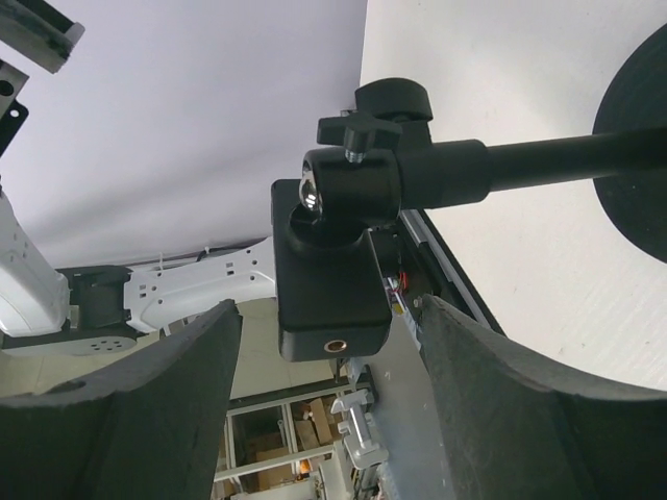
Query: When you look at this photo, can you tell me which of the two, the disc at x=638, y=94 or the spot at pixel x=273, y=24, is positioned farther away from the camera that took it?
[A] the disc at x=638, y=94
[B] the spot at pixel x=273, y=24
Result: B
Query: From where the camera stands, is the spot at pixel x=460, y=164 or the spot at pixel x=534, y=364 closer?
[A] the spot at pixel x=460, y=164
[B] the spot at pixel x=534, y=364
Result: B
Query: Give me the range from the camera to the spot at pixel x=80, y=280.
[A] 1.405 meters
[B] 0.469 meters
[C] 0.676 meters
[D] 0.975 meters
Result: B
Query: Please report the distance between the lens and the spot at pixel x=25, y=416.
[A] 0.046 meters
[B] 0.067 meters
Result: A
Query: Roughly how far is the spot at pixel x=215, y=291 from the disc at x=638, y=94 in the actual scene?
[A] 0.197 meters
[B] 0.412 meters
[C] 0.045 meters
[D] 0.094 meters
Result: B
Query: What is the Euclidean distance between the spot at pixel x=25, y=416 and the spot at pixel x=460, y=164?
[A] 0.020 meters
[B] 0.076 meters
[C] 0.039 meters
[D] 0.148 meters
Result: D
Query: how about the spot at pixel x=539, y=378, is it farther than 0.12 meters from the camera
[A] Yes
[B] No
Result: B
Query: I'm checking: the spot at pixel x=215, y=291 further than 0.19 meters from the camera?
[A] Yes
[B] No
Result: A
